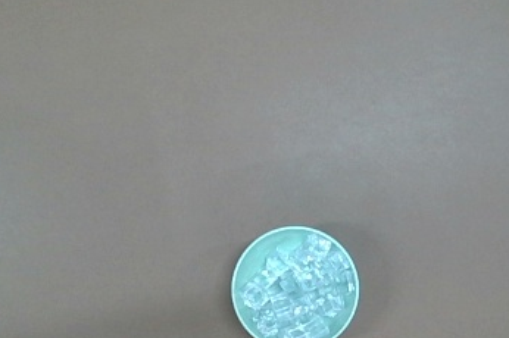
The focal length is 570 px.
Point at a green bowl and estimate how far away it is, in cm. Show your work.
Position in the image: (261, 249)
Endpoints: (231, 289), (359, 289)
Span in pixels = 359 − 231 = 128 px
Actual span ≈ 13.5 cm
Depth = focal length × actual span ÷ span in pixels = 570 × 13.5 ÷ 128 = 60.1 cm
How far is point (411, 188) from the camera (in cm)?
63.9
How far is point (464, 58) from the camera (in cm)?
62.7
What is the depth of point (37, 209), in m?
0.640
